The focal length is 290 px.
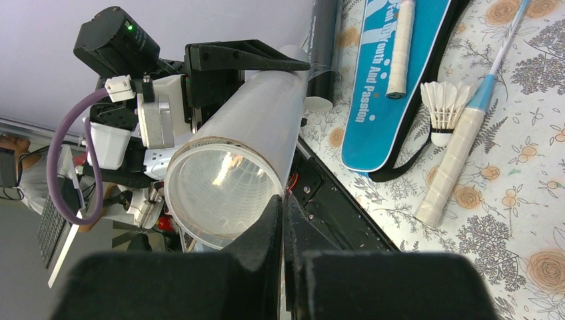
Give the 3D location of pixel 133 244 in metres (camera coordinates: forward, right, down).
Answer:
(2.006, -1.063, 0.568)

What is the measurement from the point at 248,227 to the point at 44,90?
725mm

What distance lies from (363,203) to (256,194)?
0.352m

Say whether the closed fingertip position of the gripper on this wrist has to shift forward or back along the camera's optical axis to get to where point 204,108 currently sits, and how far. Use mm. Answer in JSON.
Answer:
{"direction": "forward", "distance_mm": 171}

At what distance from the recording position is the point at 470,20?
1.350 ft

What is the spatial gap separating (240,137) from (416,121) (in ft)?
1.242

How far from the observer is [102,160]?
0.497m

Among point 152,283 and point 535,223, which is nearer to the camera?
point 152,283

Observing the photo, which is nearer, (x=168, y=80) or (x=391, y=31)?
(x=168, y=80)

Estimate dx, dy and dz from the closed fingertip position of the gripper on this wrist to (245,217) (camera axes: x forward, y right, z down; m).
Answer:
(0.010, -0.021, 0.012)

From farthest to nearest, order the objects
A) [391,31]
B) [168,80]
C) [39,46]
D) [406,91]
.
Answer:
[39,46]
[391,31]
[406,91]
[168,80]

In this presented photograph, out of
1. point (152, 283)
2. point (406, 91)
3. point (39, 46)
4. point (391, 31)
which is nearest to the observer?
point (152, 283)

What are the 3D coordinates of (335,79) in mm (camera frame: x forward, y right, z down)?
(583, 102, -171)

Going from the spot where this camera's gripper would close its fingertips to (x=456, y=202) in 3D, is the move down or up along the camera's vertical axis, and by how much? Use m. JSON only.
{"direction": "down", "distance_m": 0.032}

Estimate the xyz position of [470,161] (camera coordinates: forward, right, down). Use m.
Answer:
(0.369, 0.239, -0.002)

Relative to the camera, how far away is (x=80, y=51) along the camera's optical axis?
290 mm

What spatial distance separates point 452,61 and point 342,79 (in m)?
0.214

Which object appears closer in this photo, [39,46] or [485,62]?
[485,62]

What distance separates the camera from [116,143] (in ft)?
1.497

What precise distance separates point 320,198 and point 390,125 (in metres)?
0.187

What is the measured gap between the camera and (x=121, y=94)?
0.827 feet

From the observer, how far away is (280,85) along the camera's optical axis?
0.246 m

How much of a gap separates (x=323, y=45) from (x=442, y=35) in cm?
22.5

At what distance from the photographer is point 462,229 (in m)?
0.358

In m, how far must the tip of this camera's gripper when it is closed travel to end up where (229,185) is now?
0.033

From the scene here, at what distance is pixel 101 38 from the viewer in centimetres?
28.0

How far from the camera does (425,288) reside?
3.1 cm
